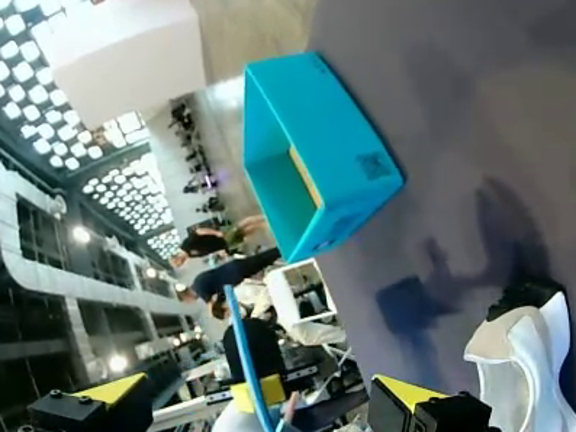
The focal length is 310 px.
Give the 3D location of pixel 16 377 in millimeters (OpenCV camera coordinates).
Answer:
(-4467, 2436, 2978)

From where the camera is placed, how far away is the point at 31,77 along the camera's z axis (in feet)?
12.805

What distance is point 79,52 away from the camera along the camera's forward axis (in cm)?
356.5

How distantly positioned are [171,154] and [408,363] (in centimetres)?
738.9

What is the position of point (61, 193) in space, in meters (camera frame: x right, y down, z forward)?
(-5.477, -0.809, 6.023)

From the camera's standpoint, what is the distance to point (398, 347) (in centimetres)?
60.9

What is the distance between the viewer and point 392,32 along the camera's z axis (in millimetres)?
337

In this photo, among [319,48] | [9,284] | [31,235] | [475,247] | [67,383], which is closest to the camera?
[475,247]

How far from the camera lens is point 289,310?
7.289ft

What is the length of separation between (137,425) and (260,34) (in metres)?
3.064

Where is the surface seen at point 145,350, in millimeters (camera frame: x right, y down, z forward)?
(-3409, 3136, 6234)

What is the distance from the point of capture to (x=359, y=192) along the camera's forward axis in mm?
419

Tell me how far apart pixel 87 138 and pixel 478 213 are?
25.048ft

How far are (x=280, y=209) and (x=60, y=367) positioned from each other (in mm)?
6131

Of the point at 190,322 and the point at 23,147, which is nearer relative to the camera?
the point at 23,147

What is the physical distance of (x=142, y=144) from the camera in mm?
6798

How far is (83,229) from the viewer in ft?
20.220

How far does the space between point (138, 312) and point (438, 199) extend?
779.2cm

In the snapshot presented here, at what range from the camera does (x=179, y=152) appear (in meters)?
7.093

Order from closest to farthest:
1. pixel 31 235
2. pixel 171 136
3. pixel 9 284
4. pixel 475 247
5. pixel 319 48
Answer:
pixel 475 247 → pixel 319 48 → pixel 9 284 → pixel 31 235 → pixel 171 136

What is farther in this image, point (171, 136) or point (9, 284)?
point (171, 136)

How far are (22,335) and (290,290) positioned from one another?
508.2 cm

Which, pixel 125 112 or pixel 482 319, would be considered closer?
pixel 482 319
